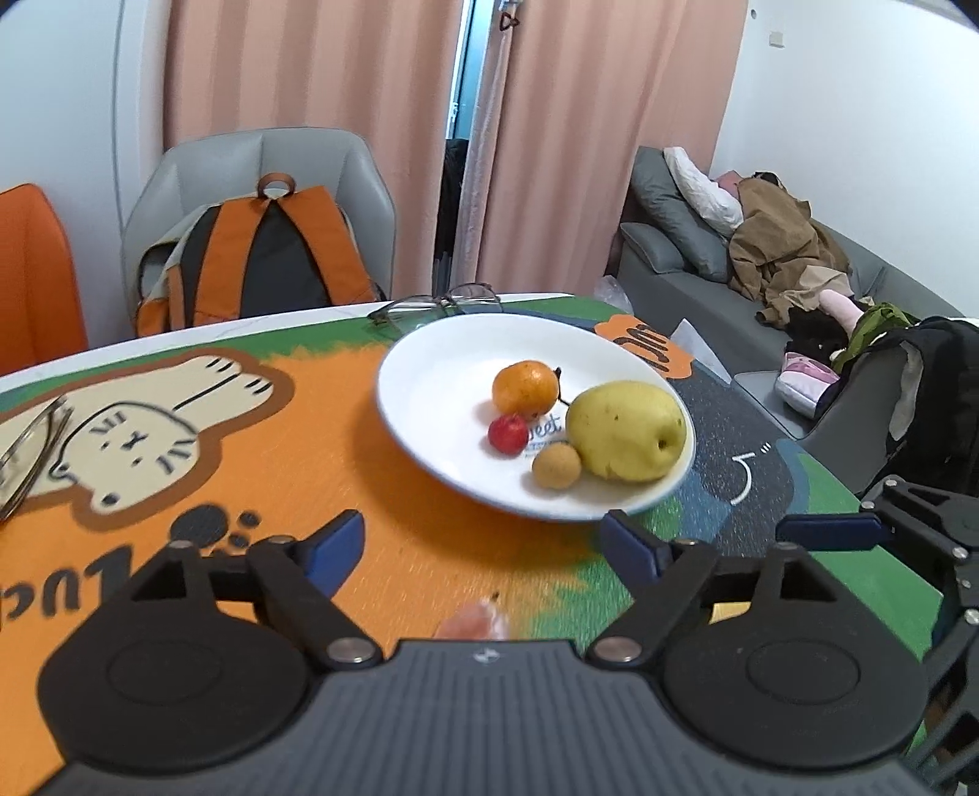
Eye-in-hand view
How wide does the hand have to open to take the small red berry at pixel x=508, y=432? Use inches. 0.9 in
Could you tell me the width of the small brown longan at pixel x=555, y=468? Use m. 0.028 m
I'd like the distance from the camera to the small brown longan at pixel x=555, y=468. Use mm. 247 mm
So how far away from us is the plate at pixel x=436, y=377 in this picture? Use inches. 12.1 in
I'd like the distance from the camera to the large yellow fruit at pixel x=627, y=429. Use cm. 23.2 cm
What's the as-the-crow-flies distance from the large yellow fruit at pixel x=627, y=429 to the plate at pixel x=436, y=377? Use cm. 13.4 cm
